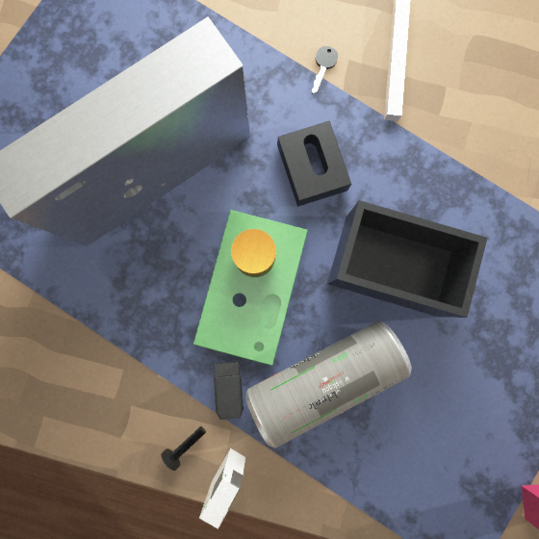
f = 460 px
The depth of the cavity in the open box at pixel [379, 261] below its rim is 0.06 metres.
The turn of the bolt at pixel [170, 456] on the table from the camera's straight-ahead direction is 47 deg.
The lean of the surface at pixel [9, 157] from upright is 90 deg.
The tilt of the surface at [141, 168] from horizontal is 90 deg.
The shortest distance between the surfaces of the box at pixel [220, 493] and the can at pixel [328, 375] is 0.03 metres.
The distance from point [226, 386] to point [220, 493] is 0.09 metres.
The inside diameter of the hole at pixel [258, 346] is 0.01 metres.
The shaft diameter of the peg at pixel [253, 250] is 0.04 metres.
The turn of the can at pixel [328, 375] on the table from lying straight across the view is 27 deg.
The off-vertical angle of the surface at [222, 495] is 90 deg.
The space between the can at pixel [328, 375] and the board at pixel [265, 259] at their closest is 0.01 metres.
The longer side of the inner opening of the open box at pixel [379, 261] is 0.10 metres.
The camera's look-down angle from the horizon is 84 deg.
